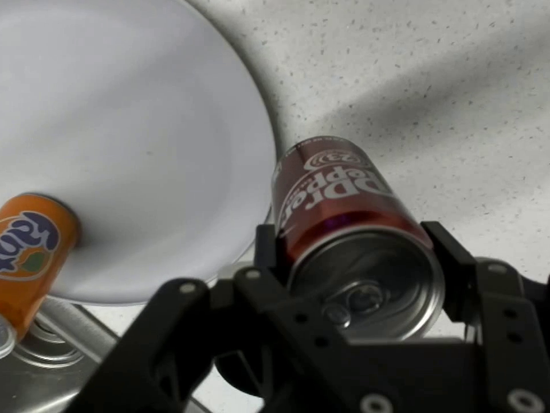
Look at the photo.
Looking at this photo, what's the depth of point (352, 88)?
roughly 283 mm

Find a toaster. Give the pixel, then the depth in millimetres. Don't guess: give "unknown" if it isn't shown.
unknown

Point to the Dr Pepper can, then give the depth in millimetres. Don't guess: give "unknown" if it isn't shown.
(342, 195), 151 mm

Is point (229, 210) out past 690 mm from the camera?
no

